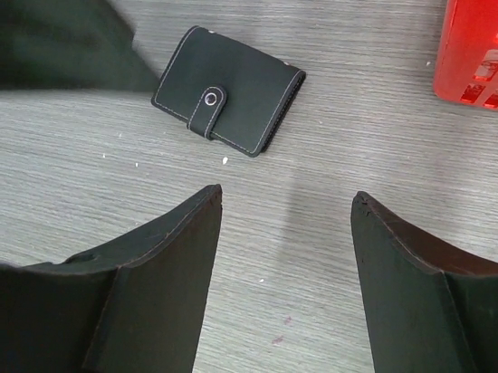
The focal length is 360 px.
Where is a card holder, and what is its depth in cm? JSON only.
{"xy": [232, 92], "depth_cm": 27.3}
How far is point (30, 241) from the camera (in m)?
0.310
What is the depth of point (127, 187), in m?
0.299
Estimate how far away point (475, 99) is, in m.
0.223
